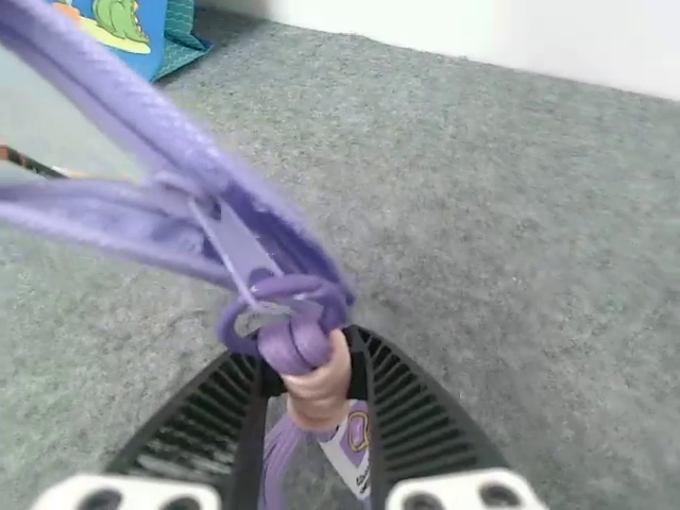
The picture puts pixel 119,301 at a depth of 29.5 cm.
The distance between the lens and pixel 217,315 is 28.2 cm.
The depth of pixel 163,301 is 29.2 cm.
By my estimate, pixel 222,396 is 9.9 cm from the camera.
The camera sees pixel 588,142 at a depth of 34.7 cm.
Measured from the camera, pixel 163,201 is 8.9 cm away.
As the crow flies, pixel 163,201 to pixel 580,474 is 21.2 cm.
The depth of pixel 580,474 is 21.2 cm.
